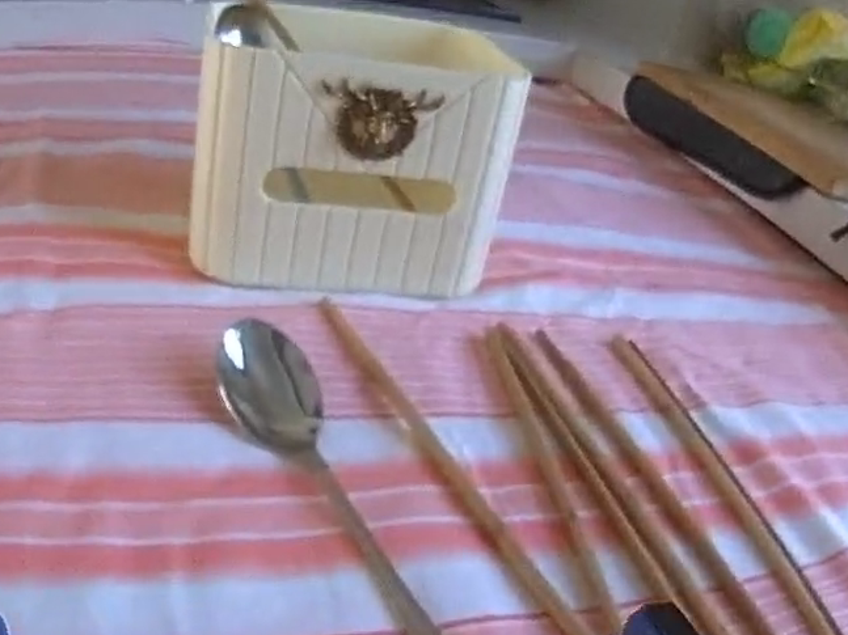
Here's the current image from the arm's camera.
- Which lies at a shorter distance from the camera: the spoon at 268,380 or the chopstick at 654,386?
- The spoon.
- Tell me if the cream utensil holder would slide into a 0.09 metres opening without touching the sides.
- No.
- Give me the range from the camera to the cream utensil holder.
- 0.387 metres.
